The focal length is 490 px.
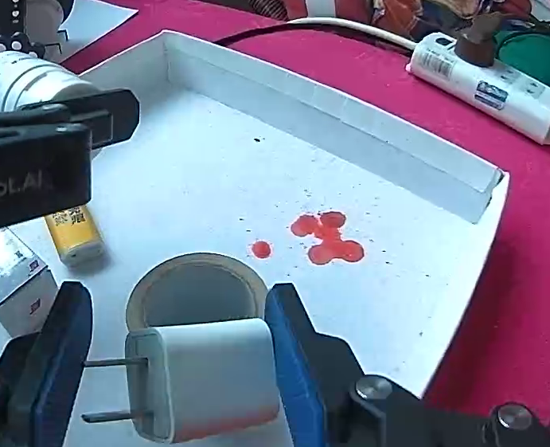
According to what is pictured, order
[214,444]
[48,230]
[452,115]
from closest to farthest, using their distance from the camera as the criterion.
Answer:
[214,444], [48,230], [452,115]

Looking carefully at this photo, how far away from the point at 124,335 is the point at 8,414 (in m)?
0.144

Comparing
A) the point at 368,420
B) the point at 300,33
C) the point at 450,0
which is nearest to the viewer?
the point at 368,420

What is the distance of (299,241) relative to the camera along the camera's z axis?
0.254m

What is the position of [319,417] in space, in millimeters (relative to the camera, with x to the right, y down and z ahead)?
(8, 32, 76)

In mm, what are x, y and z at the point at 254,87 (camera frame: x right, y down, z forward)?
(-12, -88, 309)

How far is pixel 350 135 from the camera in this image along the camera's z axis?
0.945 feet

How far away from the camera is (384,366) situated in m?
0.209

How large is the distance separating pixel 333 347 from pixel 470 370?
0.147 metres

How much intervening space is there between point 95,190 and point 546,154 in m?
0.309

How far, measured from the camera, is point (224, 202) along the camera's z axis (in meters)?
0.269

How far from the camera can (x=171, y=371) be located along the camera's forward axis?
9.9cm

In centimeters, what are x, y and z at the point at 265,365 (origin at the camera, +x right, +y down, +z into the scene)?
(-0.1, 3.3, 11.1)

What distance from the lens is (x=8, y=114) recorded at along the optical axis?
0.112 meters

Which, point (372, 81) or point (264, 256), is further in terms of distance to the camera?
point (372, 81)

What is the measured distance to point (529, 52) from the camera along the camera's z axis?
43.0cm

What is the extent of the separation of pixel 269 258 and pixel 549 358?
0.510 feet

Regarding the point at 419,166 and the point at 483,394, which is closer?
the point at 483,394

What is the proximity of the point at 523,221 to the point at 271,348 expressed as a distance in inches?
8.87

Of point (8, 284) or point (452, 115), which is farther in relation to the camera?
point (452, 115)

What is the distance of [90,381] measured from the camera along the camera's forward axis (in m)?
0.192

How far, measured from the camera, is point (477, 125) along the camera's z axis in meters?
0.336

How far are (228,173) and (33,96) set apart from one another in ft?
0.485
